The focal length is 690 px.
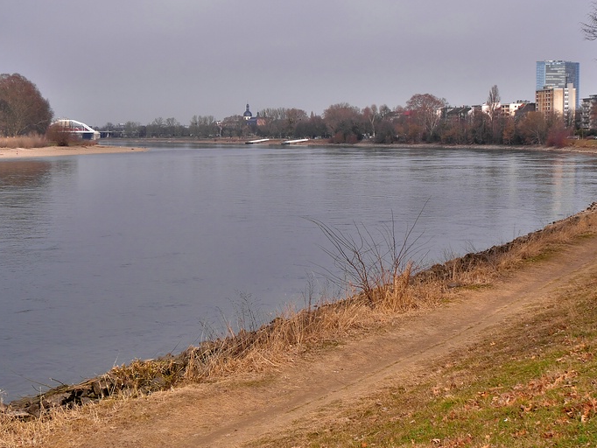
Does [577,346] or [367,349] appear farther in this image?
[367,349]

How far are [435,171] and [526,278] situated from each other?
4232 centimetres

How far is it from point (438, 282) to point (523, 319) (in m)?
3.51

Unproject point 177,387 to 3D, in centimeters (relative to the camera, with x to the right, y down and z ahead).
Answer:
(-155, 209, 898)

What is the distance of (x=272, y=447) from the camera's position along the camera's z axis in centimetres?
653

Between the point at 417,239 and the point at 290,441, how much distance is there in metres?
15.4

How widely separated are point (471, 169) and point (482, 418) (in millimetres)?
53759

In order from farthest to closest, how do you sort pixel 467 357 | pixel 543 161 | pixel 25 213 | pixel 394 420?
pixel 543 161
pixel 25 213
pixel 467 357
pixel 394 420

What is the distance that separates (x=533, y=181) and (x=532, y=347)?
3986 cm

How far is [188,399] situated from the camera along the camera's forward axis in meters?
8.35

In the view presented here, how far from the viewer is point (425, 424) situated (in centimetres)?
595

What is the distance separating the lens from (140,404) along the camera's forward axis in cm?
827

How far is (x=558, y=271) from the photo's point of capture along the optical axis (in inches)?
573

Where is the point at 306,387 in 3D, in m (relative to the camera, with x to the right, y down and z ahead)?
(0.11, 2.01, 8.62)

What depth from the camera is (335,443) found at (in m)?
6.19

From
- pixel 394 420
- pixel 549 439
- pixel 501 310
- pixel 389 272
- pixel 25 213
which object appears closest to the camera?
pixel 549 439

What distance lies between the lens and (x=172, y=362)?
993cm

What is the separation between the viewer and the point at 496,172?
53.0m

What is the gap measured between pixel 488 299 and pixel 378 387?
4982 mm

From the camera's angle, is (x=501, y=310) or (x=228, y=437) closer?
(x=228, y=437)

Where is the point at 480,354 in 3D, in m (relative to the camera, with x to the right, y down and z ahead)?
(2.27, 1.63, 8.65)

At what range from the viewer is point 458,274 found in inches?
571

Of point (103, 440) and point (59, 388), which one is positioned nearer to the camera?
point (103, 440)
